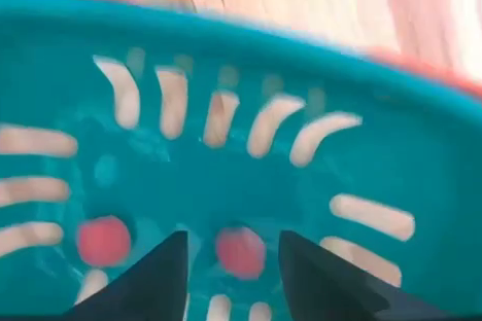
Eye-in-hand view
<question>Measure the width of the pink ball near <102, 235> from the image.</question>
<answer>3.1 cm.</answer>
